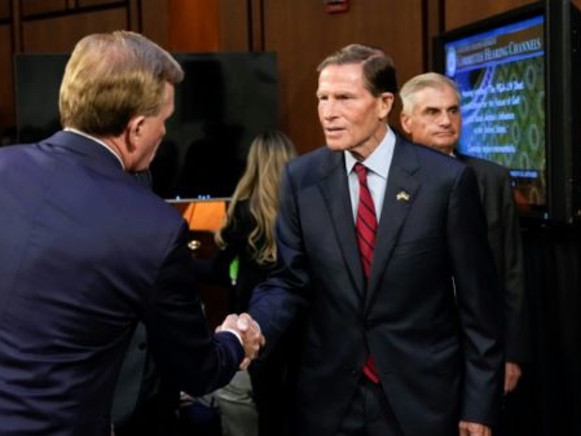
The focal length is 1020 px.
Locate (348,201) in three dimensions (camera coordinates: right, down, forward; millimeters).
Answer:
(148, -43, 2577)

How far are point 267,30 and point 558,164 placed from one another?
2.68 meters

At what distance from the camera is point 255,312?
8.70ft

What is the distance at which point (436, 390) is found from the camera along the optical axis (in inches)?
99.2

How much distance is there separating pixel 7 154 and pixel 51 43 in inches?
209

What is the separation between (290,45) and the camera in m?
5.69

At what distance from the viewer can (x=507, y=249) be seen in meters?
3.38

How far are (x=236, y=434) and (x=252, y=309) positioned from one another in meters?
1.67

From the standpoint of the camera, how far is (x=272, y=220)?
161 inches

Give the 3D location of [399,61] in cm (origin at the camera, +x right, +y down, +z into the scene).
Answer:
(55, -79, 515)

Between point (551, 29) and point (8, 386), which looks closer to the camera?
point (8, 386)

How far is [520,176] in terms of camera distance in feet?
12.8

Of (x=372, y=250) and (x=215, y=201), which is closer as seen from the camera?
(x=372, y=250)

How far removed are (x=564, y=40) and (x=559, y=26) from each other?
0.06 m

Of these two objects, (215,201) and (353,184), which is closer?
(353,184)

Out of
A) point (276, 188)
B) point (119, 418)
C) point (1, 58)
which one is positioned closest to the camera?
point (119, 418)

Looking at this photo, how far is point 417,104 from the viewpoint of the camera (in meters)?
3.59

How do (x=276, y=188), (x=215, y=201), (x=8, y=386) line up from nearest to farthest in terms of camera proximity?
(x=8, y=386)
(x=276, y=188)
(x=215, y=201)

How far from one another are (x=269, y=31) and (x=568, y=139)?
2675mm

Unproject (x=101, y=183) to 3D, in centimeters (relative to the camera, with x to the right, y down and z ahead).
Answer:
(-34, -6, 183)

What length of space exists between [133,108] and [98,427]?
0.59 meters

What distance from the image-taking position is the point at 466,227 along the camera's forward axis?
2.51 metres

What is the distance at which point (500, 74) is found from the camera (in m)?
3.96
